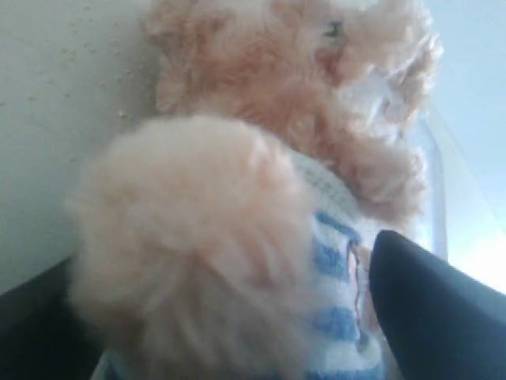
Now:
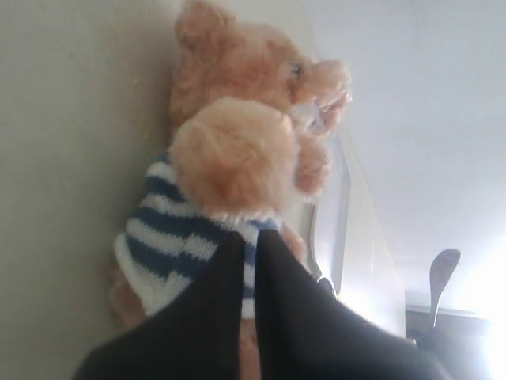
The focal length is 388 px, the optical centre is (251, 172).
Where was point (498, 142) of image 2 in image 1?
out of view
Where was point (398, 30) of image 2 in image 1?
out of view
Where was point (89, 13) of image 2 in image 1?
[28, 37]
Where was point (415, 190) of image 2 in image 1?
out of view
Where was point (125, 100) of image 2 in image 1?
[107, 144]
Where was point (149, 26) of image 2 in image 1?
[128, 34]
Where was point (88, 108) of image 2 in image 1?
[46, 171]
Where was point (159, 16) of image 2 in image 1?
[142, 17]
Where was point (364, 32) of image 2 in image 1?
out of view
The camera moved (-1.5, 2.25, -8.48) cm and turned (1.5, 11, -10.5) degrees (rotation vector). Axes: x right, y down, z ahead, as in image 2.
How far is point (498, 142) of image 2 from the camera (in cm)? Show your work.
In image 1: out of view, so can't triangulate
Depth ≈ 80.0 cm
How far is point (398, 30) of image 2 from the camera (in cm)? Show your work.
In image 1: out of view, so can't triangulate
Depth ≈ 65.5 cm
